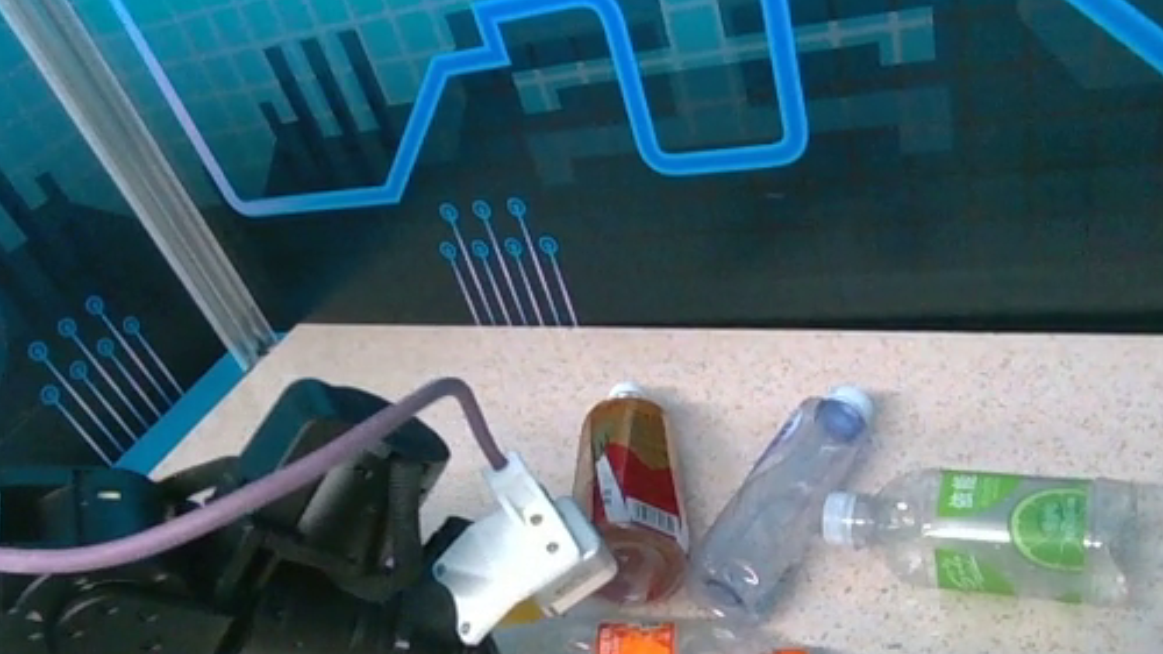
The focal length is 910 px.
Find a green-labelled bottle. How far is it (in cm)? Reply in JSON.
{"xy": [1005, 531], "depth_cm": 46.8}
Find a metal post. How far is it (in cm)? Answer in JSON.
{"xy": [101, 96], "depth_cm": 88.2}
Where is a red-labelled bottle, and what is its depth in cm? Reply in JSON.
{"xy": [633, 478], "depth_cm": 56.0}
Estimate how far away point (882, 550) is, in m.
0.525
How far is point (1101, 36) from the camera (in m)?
0.528
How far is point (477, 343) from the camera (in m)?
0.873
